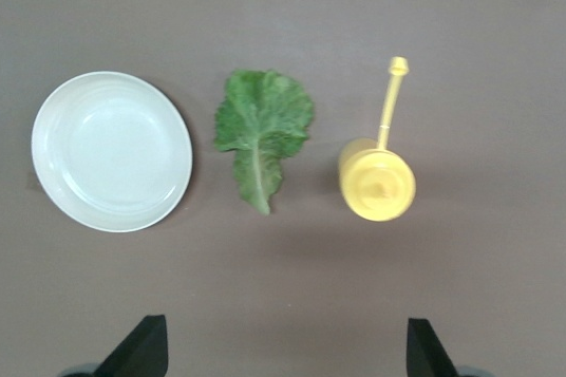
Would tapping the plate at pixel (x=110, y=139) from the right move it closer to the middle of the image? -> No
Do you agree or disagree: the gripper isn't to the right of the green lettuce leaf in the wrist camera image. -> Disagree
